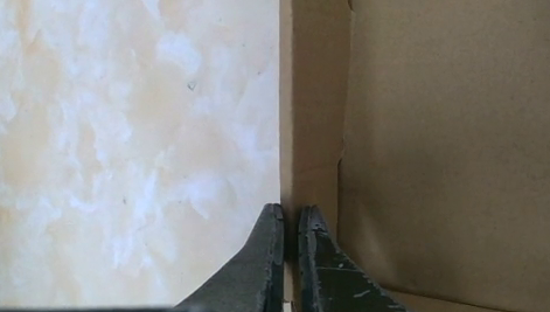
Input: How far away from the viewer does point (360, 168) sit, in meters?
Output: 0.161 m
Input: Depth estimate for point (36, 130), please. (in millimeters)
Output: 263 mm
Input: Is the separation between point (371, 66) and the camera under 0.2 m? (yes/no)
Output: yes
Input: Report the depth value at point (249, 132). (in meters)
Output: 0.190 m
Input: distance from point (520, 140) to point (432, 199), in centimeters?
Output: 3.0 cm
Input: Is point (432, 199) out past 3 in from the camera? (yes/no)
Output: yes
